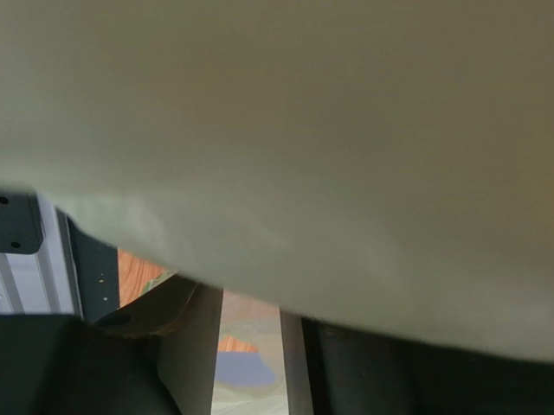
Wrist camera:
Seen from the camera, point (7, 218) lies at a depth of 22.9 cm.
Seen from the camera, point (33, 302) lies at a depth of 29.7 cm.
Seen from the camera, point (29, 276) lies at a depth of 27.5 cm.
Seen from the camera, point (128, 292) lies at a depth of 30.6 cm.
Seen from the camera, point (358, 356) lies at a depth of 5.2 cm.
